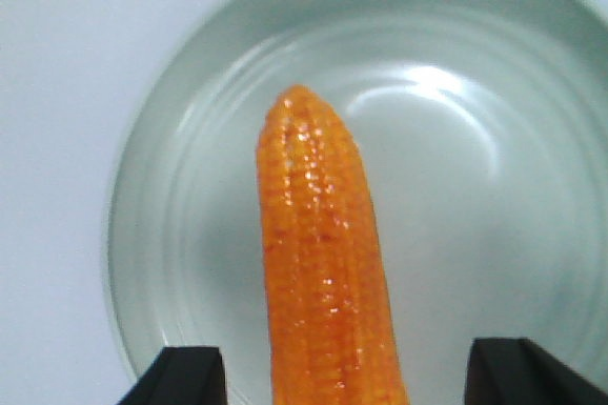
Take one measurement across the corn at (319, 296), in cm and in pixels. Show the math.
True size: about 3.8 cm
Opposite edges: (267, 305), (385, 285)
Size in pixels = sqrt((385 - 267)^2 + (305 - 285)^2) = 120 px
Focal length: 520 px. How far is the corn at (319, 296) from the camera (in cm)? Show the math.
Depth = focal length * true size / size in pixels = 520 * 3.8 / 120 = 16.5 cm
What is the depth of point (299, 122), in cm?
16.9
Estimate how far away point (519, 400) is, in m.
0.08
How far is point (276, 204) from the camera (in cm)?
16.6
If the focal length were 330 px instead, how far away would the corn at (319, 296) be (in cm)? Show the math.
Depth = focal length * true size / size in pixels = 330 * 3.8 / 120 = 10.4 cm
